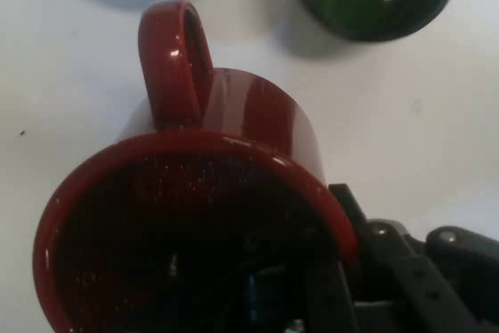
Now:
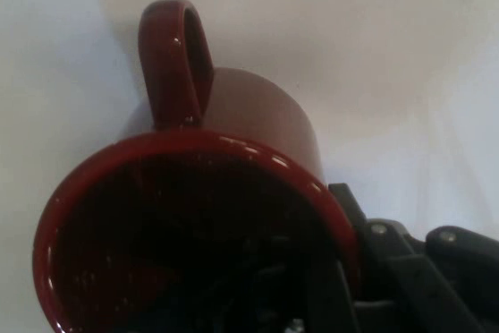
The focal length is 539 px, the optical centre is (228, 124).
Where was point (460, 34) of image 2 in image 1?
[361, 104]
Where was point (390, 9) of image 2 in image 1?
[318, 84]
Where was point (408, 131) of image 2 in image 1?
[327, 165]
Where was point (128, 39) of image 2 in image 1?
[145, 88]
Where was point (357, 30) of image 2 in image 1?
[296, 95]
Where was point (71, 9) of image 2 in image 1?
[109, 65]
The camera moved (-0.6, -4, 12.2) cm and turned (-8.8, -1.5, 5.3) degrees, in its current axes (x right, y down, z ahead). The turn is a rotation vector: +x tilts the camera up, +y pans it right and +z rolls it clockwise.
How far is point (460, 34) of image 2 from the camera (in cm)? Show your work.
Same point in image 1: (361, 104)
Lens distortion: small
Without the rotation = (361, 104) rotated by (8.8, 1.5, -5.3) degrees = (372, 6)
Parallax in x = 372 - 460 = -88 px
Pixels from centre = 372 - 228 = 144 px
Depth = (focal length × move right - pixels from centre × move ahead) / parallax = (539 × (-0.6) - 144 × 12.2) / (-88) = (-323.4 - 1756.8) / (-88) = -2080.2 / (-88) = 23.6 cm
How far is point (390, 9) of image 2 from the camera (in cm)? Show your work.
Same point in image 1: (318, 84)
Lens distortion: small
Without the rotation = (318, 84) rotated by (8.8, 1.5, -5.3) degrees = (327, -10)
Parallax in x = 327 - 390 = -63 px
Pixels from centre = 327 - 228 = 99 px
Depth = (focal length × move right - pixels from centre × move ahead) / parallax = (539 × (-0.6) - 99 × 12.2) / (-63) = (-323.4 - 1207.8) / (-63) = -1531.2 / (-63) = 24.3 cm
